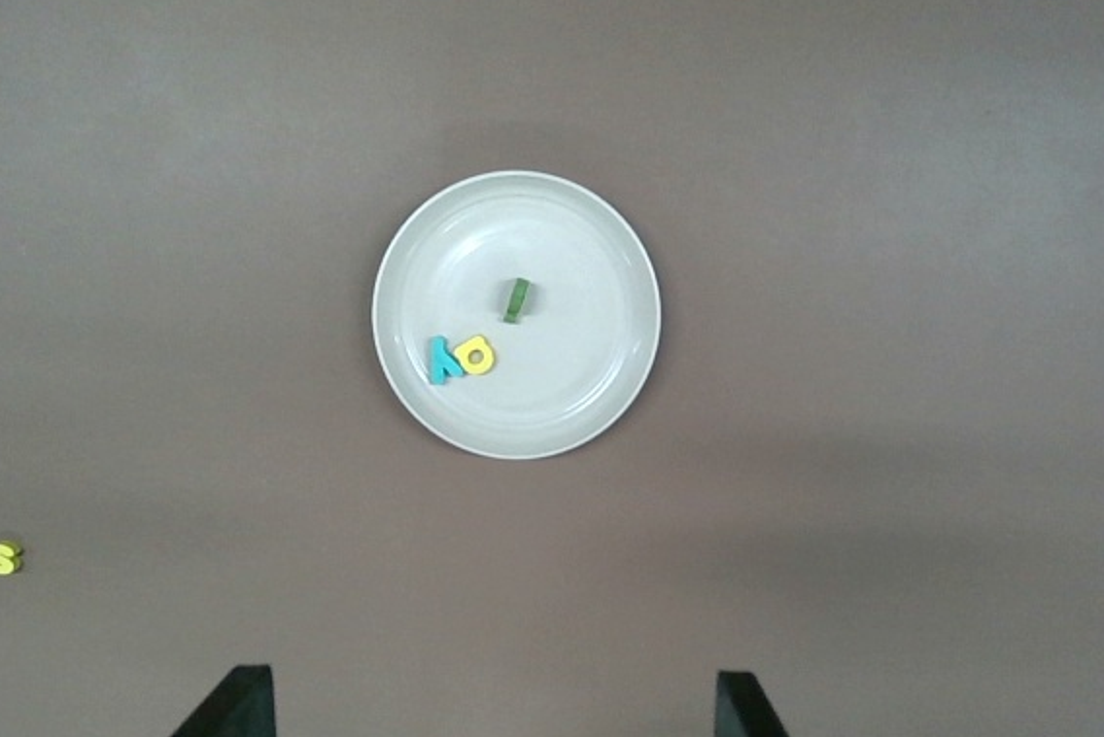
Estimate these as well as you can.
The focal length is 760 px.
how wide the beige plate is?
20.0cm.
